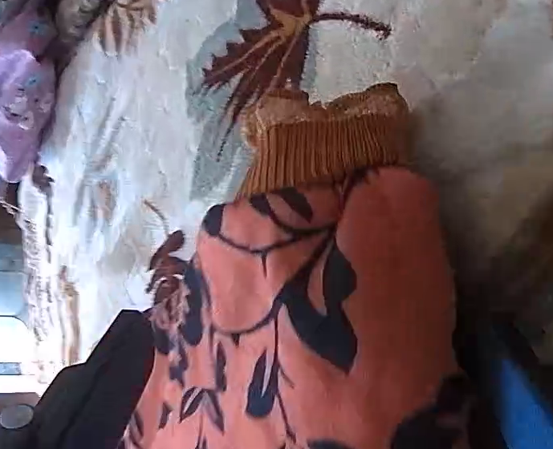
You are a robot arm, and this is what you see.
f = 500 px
From the viewpoint, point (480,124) is farther than point (412,298) by approximately 2.1 cm.
From the viewpoint of this photo, point (335,318) is 10.7 cm away.
Point (475,125) appears at a camera distance of 12.7 cm.
